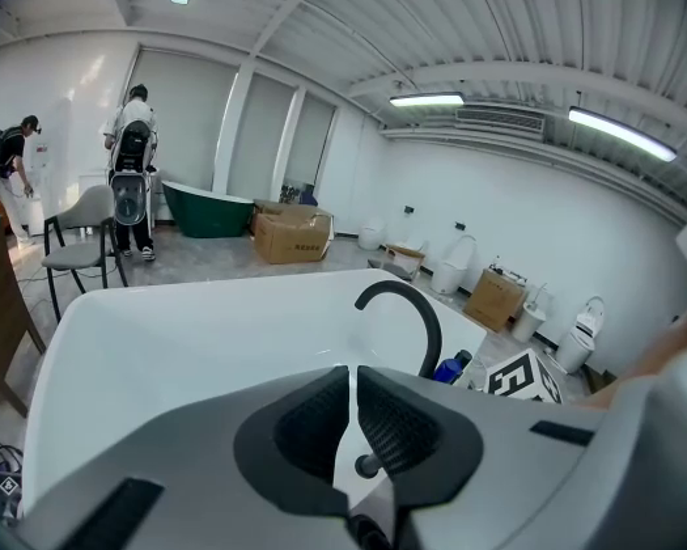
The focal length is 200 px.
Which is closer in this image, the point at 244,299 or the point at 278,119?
the point at 244,299

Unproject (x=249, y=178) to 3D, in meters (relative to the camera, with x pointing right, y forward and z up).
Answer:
(-1.637, 3.035, 1.647)

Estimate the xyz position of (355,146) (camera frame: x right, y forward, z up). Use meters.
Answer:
(0.235, 3.730, 2.737)

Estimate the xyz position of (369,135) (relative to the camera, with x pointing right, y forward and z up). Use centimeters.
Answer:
(56.0, 378.7, 308.2)

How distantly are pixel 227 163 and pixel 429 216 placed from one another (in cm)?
376.1

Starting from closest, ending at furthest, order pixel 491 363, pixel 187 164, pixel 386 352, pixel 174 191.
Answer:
pixel 386 352
pixel 491 363
pixel 174 191
pixel 187 164

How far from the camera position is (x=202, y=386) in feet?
2.180

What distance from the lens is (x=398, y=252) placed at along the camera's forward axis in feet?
5.318

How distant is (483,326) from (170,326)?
9.928 ft

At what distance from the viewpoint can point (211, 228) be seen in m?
2.388

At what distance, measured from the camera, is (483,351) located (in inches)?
68.20

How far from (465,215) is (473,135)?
137.3 cm

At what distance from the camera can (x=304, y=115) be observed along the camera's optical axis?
2.976m

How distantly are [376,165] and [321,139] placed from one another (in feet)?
4.848

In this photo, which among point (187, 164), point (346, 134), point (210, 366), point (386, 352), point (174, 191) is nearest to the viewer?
point (210, 366)

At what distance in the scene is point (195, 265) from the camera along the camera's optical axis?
1.787m

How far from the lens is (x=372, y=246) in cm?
419.1

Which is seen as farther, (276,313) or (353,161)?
(353,161)

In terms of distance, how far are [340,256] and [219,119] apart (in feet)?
9.792

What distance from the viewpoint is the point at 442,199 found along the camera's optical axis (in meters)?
3.395

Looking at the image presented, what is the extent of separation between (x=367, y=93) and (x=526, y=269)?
3869 mm

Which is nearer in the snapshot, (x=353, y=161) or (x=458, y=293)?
(x=458, y=293)

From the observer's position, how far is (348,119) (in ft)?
11.063
